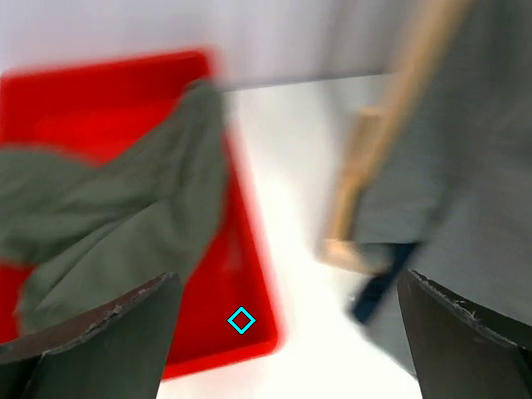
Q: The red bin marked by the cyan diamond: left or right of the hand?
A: left
